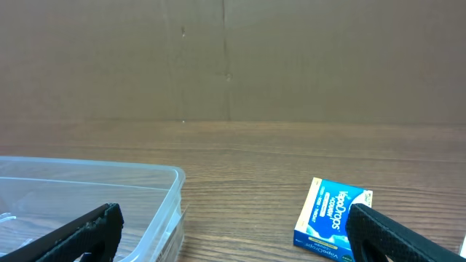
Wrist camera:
1. How far forward must the end effector still travel before its fingertips draw even with the container @ 52,188 (metres)? Leave out the unit.
0.192
2. How far sideways must you move the gripper to be aligned with the container @ 52,188 (metres)?
left: 0.252
